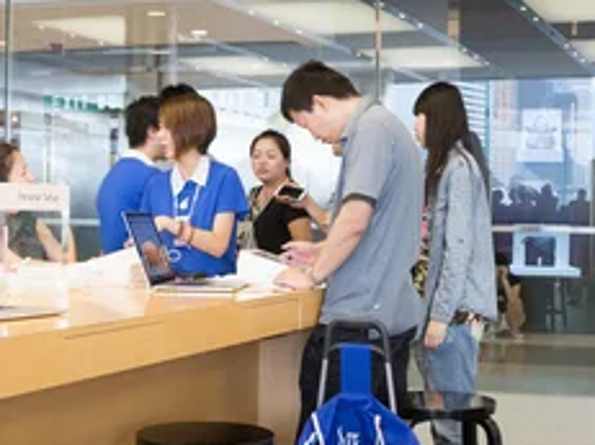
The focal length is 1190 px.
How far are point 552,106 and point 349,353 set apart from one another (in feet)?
9.27

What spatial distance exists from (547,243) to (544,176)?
32 centimetres

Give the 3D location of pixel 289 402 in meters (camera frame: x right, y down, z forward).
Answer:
(-0.02, 0.59, 3.89)

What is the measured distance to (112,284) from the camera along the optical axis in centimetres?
355

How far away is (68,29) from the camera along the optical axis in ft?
21.9

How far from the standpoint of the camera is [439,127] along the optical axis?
3.83m

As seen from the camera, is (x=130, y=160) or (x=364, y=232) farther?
(x=130, y=160)

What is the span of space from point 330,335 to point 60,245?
157 centimetres

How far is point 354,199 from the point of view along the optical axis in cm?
329

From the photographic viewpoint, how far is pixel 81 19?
6.63m

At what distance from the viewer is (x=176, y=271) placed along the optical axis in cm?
362

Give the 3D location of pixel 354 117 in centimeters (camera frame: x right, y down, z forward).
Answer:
(16, -30, 337)

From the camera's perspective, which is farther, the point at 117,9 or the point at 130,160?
the point at 117,9

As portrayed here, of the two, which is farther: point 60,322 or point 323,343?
point 323,343

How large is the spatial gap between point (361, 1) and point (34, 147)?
2105 mm

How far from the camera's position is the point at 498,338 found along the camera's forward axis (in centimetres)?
572

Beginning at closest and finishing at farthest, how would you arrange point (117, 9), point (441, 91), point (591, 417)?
point (441, 91) → point (591, 417) → point (117, 9)

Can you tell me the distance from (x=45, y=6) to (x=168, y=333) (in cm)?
438

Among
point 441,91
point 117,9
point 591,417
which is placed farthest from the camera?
point 117,9

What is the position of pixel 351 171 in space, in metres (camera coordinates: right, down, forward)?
(0.15, -0.14, 3.30)

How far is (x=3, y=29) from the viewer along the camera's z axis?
22.2ft

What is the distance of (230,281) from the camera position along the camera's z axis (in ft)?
11.8

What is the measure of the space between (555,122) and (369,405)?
9.58ft
